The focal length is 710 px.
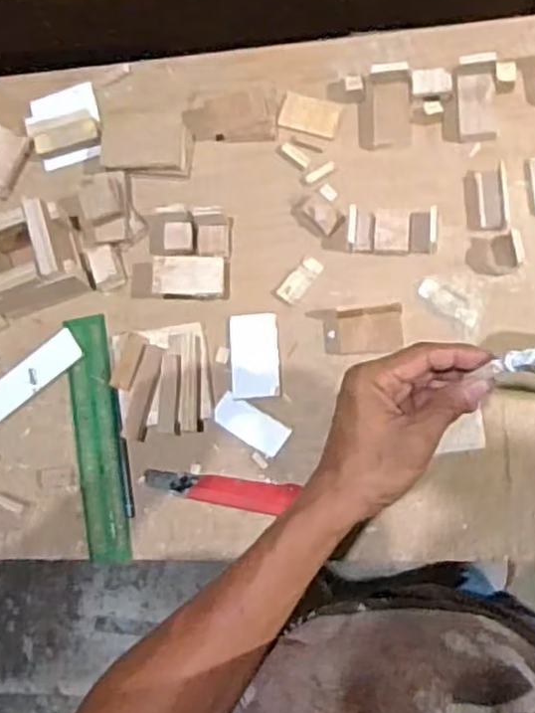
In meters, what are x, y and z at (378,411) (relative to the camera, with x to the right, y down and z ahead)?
(0.069, 0.035, 0.438)

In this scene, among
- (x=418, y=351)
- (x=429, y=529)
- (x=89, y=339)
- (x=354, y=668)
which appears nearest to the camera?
(x=354, y=668)

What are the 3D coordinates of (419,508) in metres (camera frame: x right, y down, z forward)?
(0.146, 0.147, 0.667)

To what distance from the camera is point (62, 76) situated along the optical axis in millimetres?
806

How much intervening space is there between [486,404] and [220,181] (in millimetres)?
355

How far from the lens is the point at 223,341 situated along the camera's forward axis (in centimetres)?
72.9

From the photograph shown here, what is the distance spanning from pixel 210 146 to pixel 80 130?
14.1 cm

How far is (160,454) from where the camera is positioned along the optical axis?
0.71 meters

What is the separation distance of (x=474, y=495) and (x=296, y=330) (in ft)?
0.78

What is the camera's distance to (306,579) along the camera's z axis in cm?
43.8

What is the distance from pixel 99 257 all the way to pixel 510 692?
553mm

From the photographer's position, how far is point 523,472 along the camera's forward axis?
661 mm

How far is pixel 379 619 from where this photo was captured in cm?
45.5

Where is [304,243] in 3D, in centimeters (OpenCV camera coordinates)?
(3.8, -11.3, 72.8)

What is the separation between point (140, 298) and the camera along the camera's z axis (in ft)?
2.48

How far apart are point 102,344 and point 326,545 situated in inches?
15.32

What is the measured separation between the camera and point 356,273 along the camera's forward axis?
0.71 meters

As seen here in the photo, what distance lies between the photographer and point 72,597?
1.50 meters

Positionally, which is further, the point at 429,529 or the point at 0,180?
the point at 0,180

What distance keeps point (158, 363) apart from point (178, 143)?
0.774ft

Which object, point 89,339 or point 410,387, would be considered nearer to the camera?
point 410,387

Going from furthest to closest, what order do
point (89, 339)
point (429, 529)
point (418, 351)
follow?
1. point (89, 339)
2. point (429, 529)
3. point (418, 351)

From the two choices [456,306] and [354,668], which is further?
[456,306]
